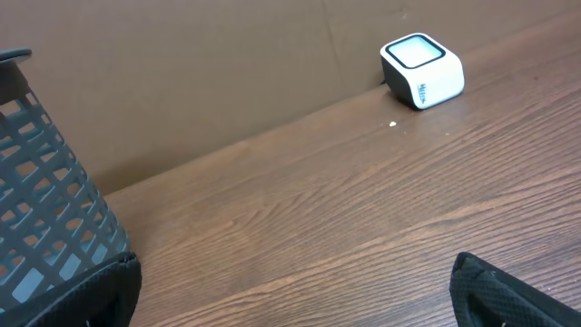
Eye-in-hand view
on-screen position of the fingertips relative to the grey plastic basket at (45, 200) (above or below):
below
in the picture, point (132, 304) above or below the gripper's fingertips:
below
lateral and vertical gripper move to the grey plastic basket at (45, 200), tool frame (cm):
left: 21.7, down: 7.0
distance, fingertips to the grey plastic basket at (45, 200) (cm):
27.1
